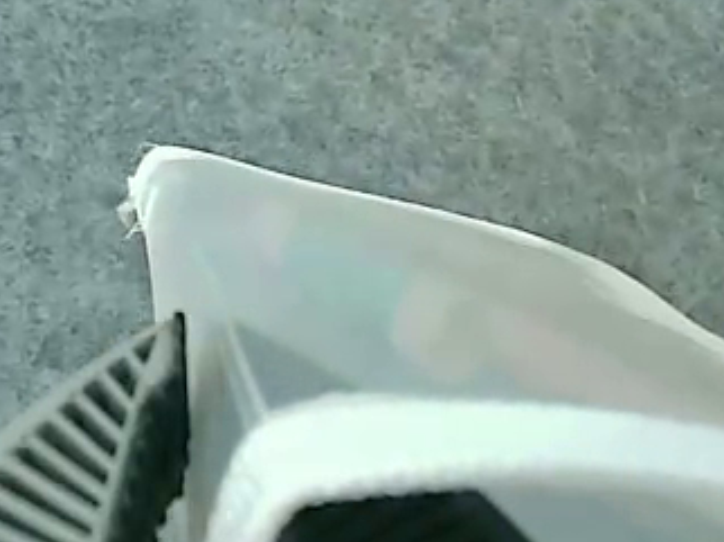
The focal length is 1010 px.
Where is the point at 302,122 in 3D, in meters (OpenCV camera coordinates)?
(-0.017, -0.041, 0.280)

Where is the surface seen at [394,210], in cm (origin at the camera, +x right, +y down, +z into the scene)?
(0.9, -1.6, 27.5)

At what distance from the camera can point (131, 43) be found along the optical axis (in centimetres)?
27.3

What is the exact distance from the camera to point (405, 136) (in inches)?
11.19

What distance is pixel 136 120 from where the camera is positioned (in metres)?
0.271

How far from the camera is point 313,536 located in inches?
3.83

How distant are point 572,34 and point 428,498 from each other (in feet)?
0.730

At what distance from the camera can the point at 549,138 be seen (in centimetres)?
29.2

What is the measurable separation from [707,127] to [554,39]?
51mm

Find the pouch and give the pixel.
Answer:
(482,300)

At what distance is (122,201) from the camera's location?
0.268 metres

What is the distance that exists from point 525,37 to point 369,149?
0.187ft

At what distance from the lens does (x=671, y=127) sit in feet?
0.976

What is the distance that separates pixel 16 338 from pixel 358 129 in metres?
0.108

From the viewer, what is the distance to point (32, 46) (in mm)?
268
